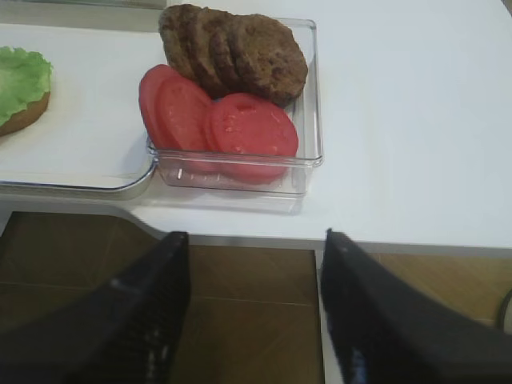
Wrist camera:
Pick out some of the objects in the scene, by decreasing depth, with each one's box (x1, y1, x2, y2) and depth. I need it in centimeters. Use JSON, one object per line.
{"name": "green lettuce leaf", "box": [0, 46, 52, 126], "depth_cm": 37.3}
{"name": "brown burger patty", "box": [228, 14, 308, 106], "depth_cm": 36.7}
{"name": "white tray", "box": [0, 24, 166, 191], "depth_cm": 35.8}
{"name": "brown burger patty", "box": [187, 8, 232, 98], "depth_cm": 35.7}
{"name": "brown burger patty", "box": [0, 92, 50, 136], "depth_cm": 34.8}
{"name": "brown burger patty", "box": [210, 26, 245, 92], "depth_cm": 34.5}
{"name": "brown burger patty", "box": [159, 4, 201, 81], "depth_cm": 34.4}
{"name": "red tomato slice", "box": [210, 94, 298, 184], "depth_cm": 33.2}
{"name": "red tomato slice", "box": [156, 77, 216, 173], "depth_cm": 31.5}
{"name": "clear plastic container", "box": [148, 19, 323, 198], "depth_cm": 30.8}
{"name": "red tomato slice", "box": [138, 65, 179, 147], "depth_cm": 29.9}

